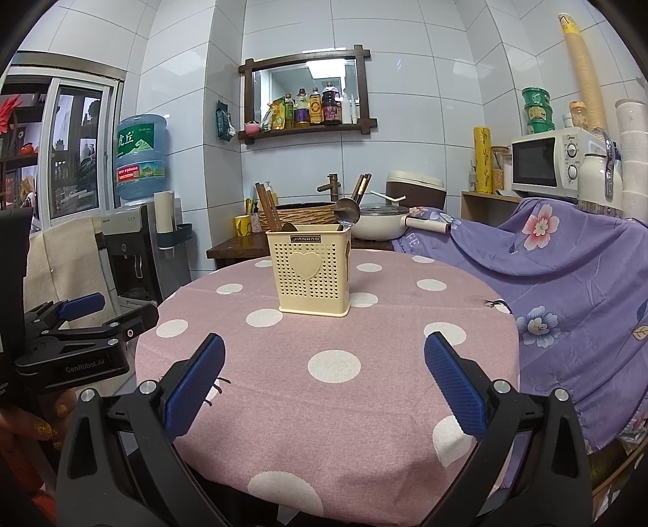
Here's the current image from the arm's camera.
Prompt: How far off is the spot at pixel [285, 70] from whoever took this picture, in cm? No need to be exact. Leave out the unit.
Response: 117

Prompt: How far off is the spot at pixel [301, 196] from whoever took this picture, in cm? No need to be exact. Leave out the unit.
Response: 138

Prompt: How far off is the spot at pixel [300, 319] from whoever took this picture, in cm? No need to be exact. Leave out the unit.
Response: 44

Prompt: How far off is the spot at pixel [231, 251] from whoever took this picture, in cm? No need to be exact. Leave out the unit.
Response: 102

Prompt: How far off is the spot at pixel [333, 199] from whoever took this picture, in cm? No need to be exact. Leave out the unit.
Response: 129

Prompt: How far off is the spot at pixel [382, 71] from whoever took this picture, in cm? No need to be exact. Leave out the unit.
Response: 111

Prompt: The spot at pixel [365, 260] — depth, in cm? No need to be exact. Leave out the unit.
Response: 75

